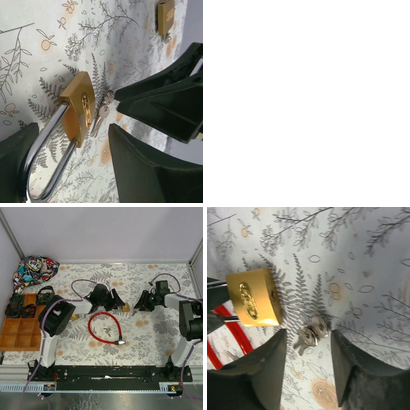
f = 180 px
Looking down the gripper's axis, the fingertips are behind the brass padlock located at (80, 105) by 18 millimeters.
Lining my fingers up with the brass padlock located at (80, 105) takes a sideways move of 6 millimeters to the right.
